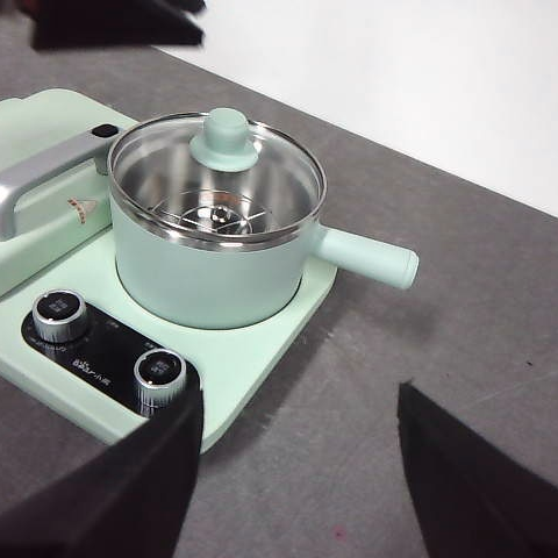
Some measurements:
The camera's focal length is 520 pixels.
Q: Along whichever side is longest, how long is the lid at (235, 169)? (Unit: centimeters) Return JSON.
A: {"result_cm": 15.3}
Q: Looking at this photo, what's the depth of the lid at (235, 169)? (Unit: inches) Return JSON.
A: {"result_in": 14.2}
